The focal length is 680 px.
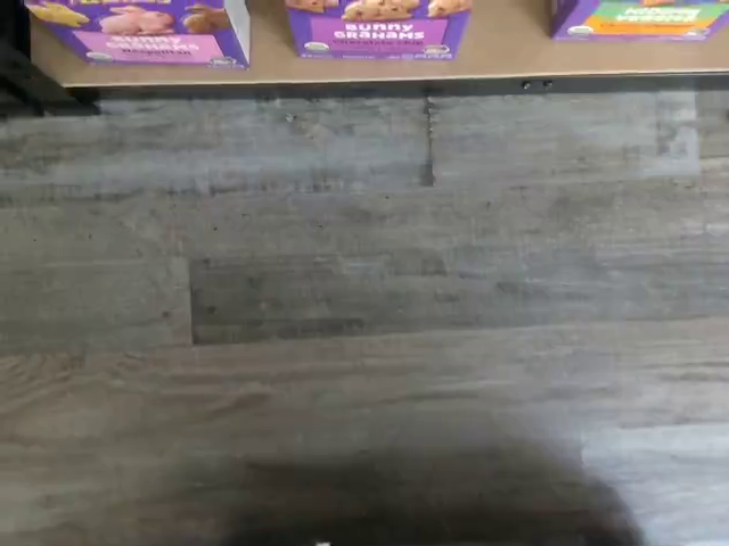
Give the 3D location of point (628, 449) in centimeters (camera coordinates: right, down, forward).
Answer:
(24.3, 15.7, 66.1)

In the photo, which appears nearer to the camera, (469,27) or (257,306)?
(469,27)

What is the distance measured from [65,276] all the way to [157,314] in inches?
3.74

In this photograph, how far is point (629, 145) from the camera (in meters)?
0.680

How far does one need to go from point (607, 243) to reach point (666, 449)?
0.673 feet

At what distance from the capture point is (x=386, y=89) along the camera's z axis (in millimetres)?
676

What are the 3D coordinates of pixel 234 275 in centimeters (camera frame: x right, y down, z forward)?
(-13.6, -0.9, 66.5)

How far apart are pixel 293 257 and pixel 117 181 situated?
185 mm

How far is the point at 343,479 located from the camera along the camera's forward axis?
0.654 metres

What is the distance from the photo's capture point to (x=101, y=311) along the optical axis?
662 mm

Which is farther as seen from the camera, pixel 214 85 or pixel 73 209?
pixel 73 209

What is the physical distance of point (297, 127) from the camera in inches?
26.61

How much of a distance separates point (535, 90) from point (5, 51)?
0.461 meters

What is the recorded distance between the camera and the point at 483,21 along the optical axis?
2.011ft

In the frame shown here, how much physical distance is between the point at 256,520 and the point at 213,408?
0.369ft

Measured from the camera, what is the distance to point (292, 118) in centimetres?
67.7

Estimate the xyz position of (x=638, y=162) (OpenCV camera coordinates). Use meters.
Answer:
(0.260, -0.121, 0.680)

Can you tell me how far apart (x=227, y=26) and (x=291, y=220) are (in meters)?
0.207

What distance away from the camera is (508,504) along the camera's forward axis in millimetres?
655

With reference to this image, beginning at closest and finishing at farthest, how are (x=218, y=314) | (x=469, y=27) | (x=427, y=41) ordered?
1. (x=427, y=41)
2. (x=469, y=27)
3. (x=218, y=314)

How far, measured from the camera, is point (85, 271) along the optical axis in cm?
66.4

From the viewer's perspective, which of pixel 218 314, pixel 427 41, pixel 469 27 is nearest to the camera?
pixel 427 41
